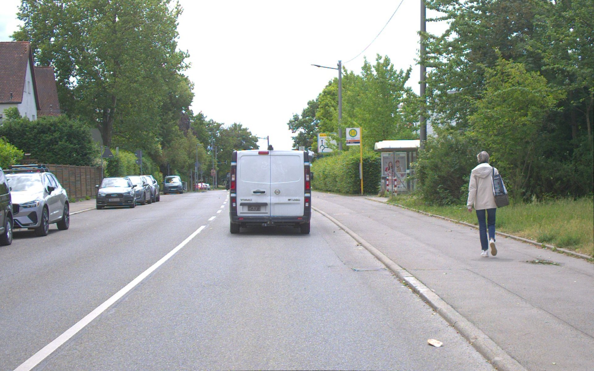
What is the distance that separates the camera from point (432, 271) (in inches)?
594

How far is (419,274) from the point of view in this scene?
1472 centimetres

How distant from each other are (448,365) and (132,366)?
8.02ft

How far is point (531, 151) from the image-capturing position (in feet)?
112

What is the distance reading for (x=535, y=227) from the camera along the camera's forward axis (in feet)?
73.8

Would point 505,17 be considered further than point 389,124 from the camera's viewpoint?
No

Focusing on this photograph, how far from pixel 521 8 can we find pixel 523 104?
184 inches

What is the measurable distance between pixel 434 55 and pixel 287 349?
27603mm

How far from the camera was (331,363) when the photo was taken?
831 centimetres

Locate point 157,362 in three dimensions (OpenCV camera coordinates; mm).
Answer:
(-1075, 1398, 8259)

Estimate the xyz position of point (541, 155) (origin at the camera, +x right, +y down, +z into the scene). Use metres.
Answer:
(7.90, -0.85, 33.95)

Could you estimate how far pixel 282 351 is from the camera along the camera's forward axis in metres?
8.80

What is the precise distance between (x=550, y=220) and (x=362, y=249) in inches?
206

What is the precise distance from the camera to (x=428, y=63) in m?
35.9

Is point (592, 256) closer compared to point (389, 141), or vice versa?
point (592, 256)

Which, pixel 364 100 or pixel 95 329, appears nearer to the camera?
pixel 95 329

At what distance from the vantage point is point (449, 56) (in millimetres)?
35689

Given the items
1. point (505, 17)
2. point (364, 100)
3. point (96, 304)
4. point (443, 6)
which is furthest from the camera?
point (364, 100)

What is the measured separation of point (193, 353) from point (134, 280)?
231 inches

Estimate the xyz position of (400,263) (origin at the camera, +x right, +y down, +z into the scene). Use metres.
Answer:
(1.64, 1.26, 16.44)

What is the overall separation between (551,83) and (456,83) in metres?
11.8

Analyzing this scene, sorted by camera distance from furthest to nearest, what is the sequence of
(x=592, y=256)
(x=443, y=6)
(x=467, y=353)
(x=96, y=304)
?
(x=443, y=6), (x=592, y=256), (x=96, y=304), (x=467, y=353)

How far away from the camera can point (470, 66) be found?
3555 cm
